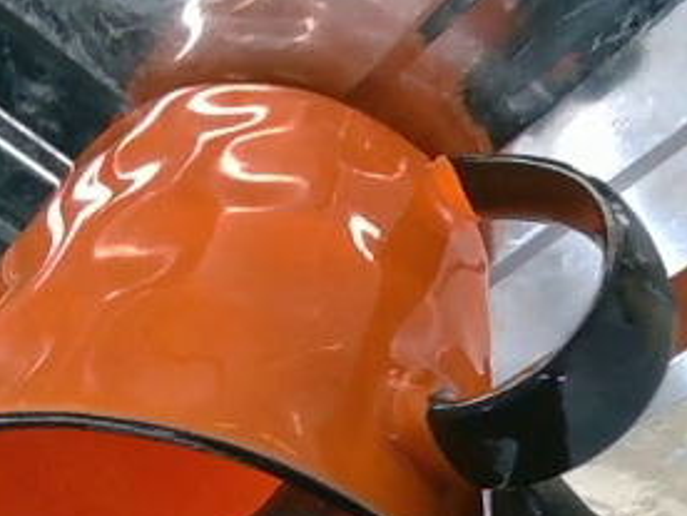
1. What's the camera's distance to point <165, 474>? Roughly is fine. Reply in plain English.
I'd estimate 18 centimeters.
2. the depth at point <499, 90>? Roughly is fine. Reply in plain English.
Point <499, 90> sits about 17 centimeters away.
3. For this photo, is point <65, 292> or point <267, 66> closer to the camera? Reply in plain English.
The nearer one is point <65, 292>.
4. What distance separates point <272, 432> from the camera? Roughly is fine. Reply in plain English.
I'd say 11 centimeters.
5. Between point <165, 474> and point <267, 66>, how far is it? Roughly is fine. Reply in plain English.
Looks like 8 centimeters.
